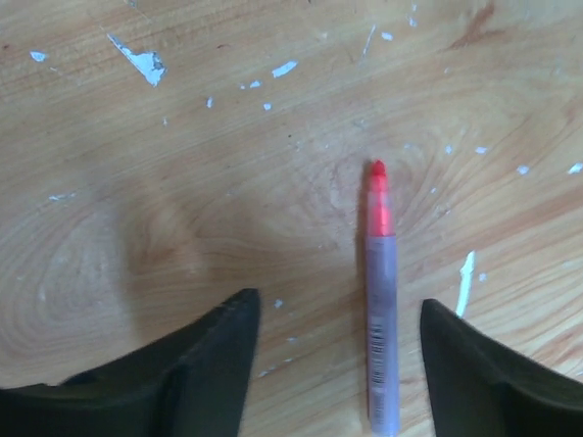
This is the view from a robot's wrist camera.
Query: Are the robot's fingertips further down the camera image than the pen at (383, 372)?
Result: no
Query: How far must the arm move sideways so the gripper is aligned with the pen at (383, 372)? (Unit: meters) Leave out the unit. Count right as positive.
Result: 0.018
